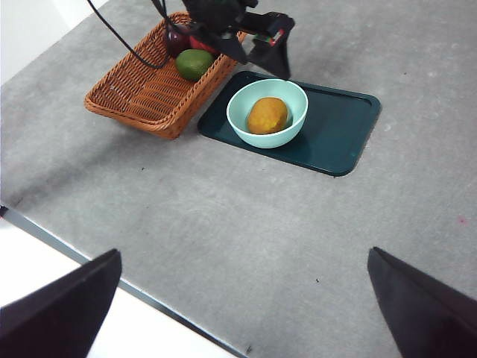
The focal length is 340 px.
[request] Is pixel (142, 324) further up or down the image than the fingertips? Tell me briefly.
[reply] Pixel (142, 324) is further down in the image.
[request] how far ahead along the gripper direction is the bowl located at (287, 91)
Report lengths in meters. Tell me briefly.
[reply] 0.427 m along the approach axis.
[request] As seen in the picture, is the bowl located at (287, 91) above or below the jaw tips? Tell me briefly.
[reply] In the picture, the bowl located at (287, 91) is above the jaw tips.
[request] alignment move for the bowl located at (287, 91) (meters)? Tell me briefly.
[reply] You'd go 0.066 m to the right and 0.009 m up.
